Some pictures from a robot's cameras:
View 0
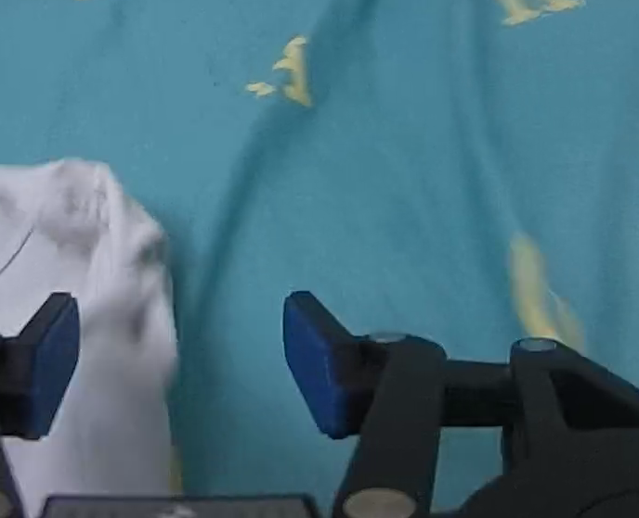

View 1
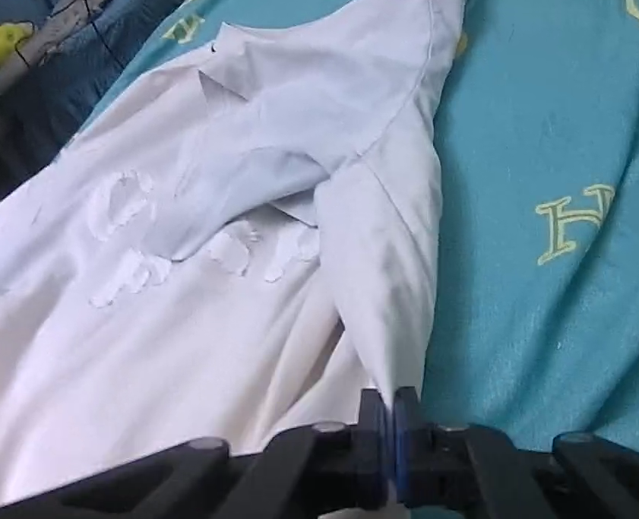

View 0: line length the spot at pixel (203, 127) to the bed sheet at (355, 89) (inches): 2.9
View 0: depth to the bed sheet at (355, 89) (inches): 12.3
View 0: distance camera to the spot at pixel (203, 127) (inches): 11.8
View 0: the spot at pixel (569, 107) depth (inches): 10.9
